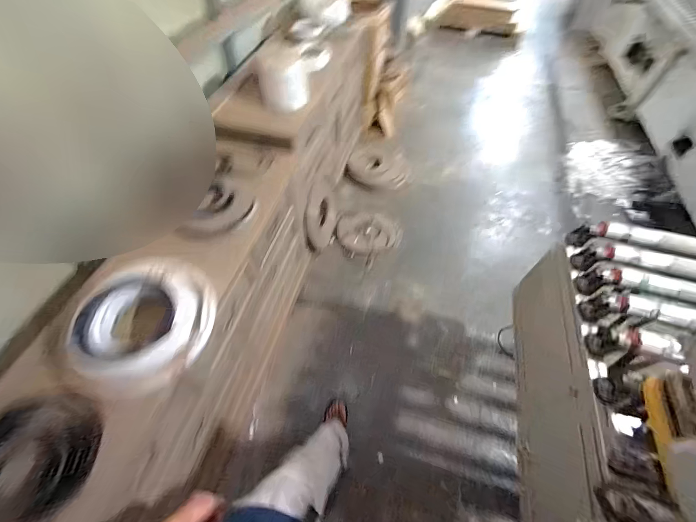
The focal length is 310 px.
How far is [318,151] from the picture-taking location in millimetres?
1675

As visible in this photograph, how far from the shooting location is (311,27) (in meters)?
1.679

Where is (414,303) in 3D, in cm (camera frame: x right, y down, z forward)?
(38.6, 24.6, 178.0)

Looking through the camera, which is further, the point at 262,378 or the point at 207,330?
the point at 262,378

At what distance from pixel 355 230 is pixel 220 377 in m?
1.258

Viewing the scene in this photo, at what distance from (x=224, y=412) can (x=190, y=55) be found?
1509 mm

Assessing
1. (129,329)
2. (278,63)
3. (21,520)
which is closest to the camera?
(21,520)

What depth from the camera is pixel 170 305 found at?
787 mm

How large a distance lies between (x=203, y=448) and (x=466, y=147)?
250.4 cm

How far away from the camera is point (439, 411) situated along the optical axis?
1484 mm

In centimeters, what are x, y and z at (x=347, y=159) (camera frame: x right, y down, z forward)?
(-0.5, -78.0, 234.5)

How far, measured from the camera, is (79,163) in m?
0.913

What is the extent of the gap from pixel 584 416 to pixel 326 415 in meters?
0.969

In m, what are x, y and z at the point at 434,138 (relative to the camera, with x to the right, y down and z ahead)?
(0.714, -1.018, 2.532)

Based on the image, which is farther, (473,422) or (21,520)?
(473,422)

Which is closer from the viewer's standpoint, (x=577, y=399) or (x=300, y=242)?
(x=577, y=399)

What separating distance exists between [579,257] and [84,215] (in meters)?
1.471

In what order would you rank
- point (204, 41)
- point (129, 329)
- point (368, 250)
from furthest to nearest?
point (368, 250) > point (204, 41) > point (129, 329)

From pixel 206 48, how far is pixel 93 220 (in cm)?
95.0

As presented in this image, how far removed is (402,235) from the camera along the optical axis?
2.019m

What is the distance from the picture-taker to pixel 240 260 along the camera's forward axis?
3.155 ft

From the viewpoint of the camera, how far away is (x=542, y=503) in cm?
76.4

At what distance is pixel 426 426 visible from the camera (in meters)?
1.447
